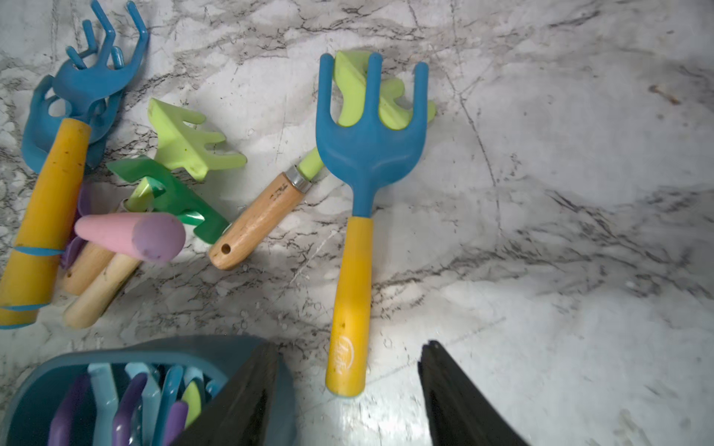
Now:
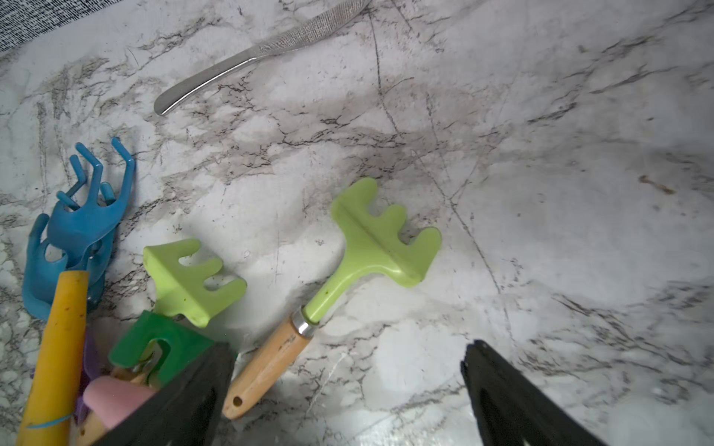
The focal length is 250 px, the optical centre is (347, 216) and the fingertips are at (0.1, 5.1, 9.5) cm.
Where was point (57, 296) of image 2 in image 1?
[58, 139]
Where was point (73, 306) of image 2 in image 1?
[72, 152]
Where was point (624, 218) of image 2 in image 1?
[627, 124]
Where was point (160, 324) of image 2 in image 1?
[159, 170]
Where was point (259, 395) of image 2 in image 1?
[247, 248]
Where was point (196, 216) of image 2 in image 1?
[205, 92]
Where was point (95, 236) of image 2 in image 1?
[101, 95]
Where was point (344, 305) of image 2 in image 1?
[341, 187]
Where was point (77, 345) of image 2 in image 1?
[73, 190]
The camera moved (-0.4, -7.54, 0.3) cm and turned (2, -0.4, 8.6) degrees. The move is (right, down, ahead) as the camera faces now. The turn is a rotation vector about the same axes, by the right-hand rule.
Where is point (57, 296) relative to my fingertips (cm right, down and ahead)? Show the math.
Same point in image 1: (58, 139)
Lens distortion: small, but non-square pixels can throw off triangulation
Depth ≈ 20.1 cm
Right of the camera ≈ -23.3 cm
Down from the camera ≈ 6.1 cm
From the fingertips = (right, down, depth) - fingertips = (-23.3, 6.1, 20.1) - (0.1, 5.1, 9.5) = (-23.4, 1.0, 10.6) cm
Between the fingers? no
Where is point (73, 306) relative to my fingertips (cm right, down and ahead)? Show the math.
Same point in image 1: (72, 152)
Lens distortion: small, but non-square pixels can throw off triangulation
Depth ≈ 20.3 cm
Right of the camera ≈ -22.3 cm
Down from the camera ≈ 6.9 cm
From the fingertips = (right, down, depth) - fingertips = (-22.3, 6.9, 20.3) - (0.1, 5.1, 9.5) = (-22.4, 1.8, 10.8) cm
Between the fingers? no
